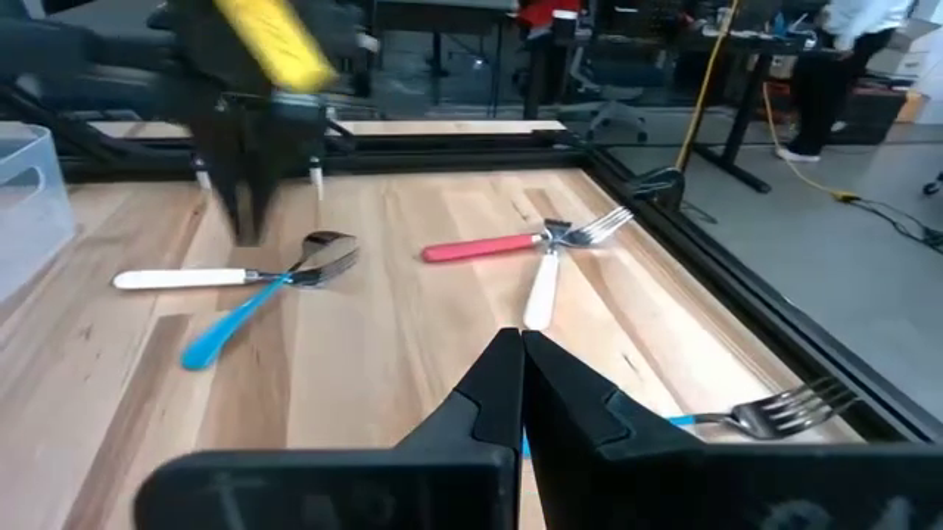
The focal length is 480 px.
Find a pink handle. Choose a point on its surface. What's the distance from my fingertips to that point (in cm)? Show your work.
Where the fingertips would meet: pixel (525, 347), depth ≈ 10.9 cm
Pink handle: pixel (450, 251), depth ≈ 39.8 cm
Forward = object depth - fingertip depth = 39.8 - 10.9 = 28.9 cm
Right of the fingertips ≈ -3.5 cm
Down from the fingertips ≈ -3.1 cm
Total distance = √(forward² + right² + down²) = √(28.9² + (-3.5)² + (-3.1)²) = 29.3 cm
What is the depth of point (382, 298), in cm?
35.0
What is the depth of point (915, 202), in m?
2.917
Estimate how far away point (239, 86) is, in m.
0.220
